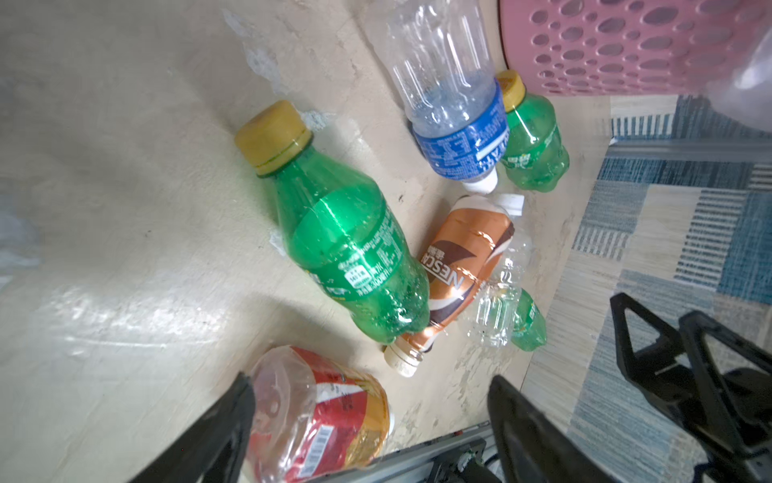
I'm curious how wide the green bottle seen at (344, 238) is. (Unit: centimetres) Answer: 5.5 cm
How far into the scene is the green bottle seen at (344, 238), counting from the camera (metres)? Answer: 0.128 m
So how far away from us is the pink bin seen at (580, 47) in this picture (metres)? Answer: 0.230 m
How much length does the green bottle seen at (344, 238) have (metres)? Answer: 0.143 m
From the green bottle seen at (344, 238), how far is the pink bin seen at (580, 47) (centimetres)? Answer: 26.4 cm
